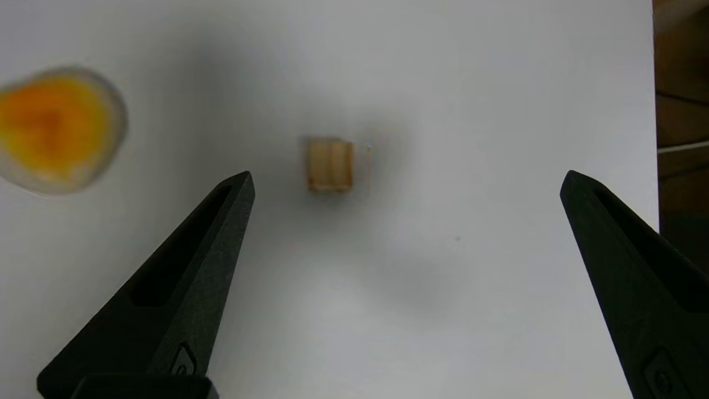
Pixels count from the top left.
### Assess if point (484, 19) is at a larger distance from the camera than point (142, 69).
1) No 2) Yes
2) Yes

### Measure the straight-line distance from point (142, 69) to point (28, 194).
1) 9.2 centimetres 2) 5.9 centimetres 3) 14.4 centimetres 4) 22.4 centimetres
1) 9.2 centimetres

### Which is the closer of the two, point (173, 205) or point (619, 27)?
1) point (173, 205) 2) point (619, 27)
1) point (173, 205)

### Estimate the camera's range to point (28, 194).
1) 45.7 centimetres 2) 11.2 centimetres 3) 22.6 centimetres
3) 22.6 centimetres

